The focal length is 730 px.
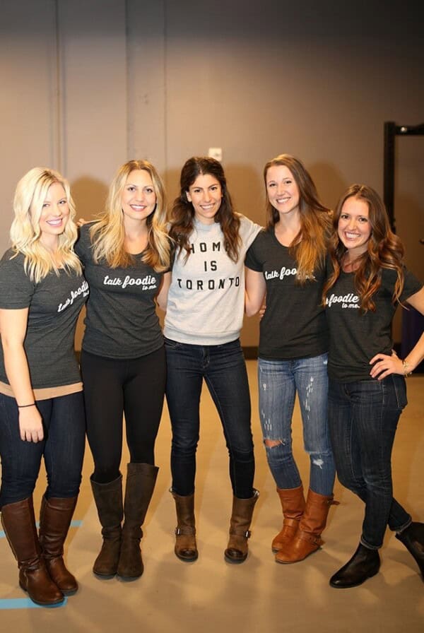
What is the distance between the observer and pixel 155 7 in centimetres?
633

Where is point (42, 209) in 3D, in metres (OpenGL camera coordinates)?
(-0.55, 0.35, -2.36)

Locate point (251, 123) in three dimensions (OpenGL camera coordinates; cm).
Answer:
(35, 174, -660)

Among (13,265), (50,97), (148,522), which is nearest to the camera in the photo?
(13,265)

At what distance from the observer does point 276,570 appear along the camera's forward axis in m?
2.78

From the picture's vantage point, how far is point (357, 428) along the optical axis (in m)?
2.55

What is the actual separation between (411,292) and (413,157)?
15.3 feet

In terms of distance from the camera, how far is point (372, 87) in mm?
6707

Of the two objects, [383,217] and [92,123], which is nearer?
[383,217]

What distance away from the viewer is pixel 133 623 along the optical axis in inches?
95.6

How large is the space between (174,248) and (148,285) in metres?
0.23

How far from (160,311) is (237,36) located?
2535 millimetres

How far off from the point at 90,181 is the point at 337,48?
8.31 ft

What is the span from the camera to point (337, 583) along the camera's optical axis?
264cm

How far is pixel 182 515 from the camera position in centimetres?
294

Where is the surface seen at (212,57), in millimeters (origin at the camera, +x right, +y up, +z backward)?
(3, 2296, -6484)

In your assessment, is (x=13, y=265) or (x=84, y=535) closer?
(x=13, y=265)

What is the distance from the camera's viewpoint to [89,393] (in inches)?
101

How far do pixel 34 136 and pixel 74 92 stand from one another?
0.51 meters

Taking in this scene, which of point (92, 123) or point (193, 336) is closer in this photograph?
point (193, 336)

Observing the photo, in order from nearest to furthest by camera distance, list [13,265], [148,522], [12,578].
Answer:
1. [13,265]
2. [12,578]
3. [148,522]

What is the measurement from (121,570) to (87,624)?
313mm

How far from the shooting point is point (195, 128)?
6547 millimetres
